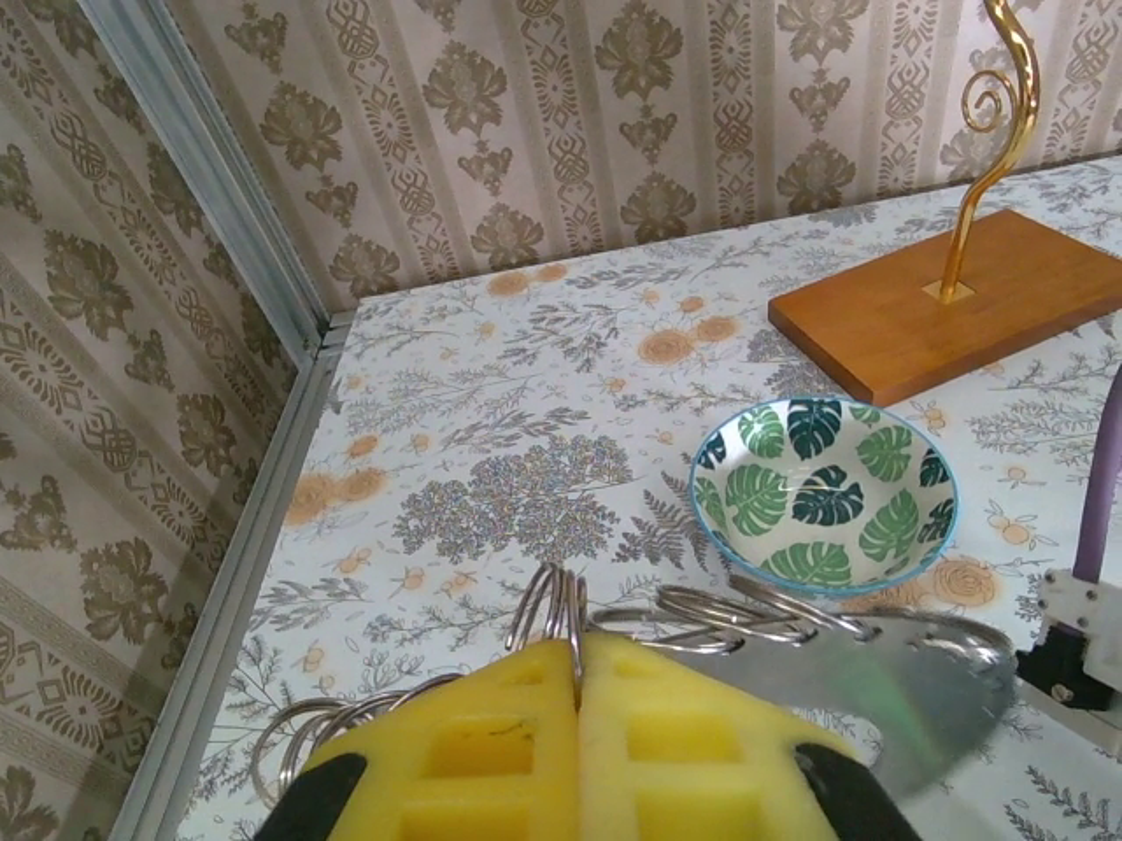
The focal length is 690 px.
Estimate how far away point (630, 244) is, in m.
0.648
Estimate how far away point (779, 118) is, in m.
0.570
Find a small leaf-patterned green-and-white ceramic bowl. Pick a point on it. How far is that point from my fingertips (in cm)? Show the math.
Where the fingertips would meet: at (580, 671), depth ≈ 9.4 cm
Small leaf-patterned green-and-white ceramic bowl: at (819, 491), depth ≈ 37.9 cm
Forward = object depth − fingertip depth = 37.9 − 9.4 = 28.5 cm
Right of the fingertips ≈ 13.9 cm
Down from the fingertips ≈ 0.5 cm
Total distance = √(forward² + right² + down²) = √(28.5² + 13.9² + 0.5²) = 31.7 cm
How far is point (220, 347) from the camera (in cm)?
56.3
